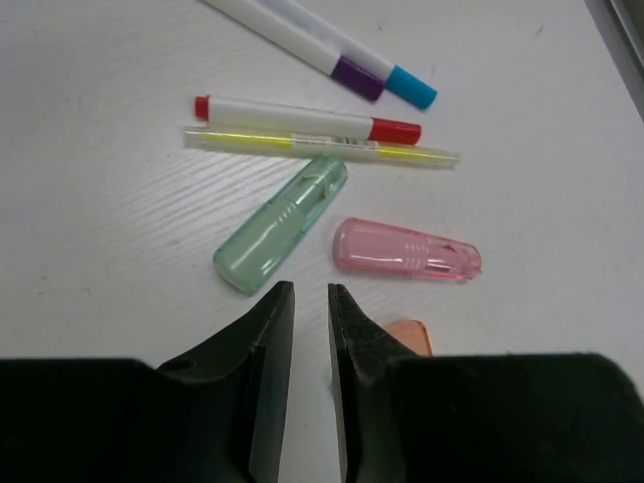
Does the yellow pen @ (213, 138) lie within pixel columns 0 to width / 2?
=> Yes.
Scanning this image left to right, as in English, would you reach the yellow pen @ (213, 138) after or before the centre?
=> Before.
